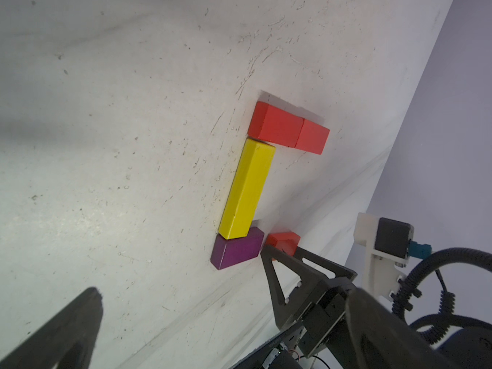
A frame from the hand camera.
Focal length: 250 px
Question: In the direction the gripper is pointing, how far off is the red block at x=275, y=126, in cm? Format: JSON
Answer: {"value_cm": 14.7}

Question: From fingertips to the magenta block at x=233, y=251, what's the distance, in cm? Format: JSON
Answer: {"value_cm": 15.1}

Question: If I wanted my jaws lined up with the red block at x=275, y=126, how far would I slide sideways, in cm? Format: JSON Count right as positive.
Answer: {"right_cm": 4.3}

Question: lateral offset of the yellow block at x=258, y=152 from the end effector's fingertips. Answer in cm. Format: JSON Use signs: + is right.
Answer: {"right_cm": 2.8}

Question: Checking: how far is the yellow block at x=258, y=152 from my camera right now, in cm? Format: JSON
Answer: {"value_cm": 21.8}

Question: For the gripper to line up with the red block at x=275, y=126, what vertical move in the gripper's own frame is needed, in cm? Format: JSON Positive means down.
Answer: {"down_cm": -1.6}

